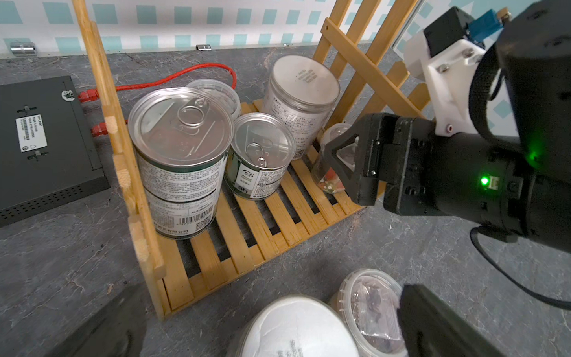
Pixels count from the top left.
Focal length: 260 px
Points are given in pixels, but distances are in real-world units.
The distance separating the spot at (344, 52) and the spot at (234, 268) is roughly 11.1 inches.
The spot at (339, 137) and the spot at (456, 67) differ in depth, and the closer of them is the spot at (456, 67).
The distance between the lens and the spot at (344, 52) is 13.4 inches.
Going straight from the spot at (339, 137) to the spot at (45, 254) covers 11.5 inches.
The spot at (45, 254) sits 9.4 inches from the camera.
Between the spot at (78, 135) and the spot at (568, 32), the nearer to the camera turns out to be the spot at (568, 32).
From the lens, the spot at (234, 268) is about 10.7 inches away.
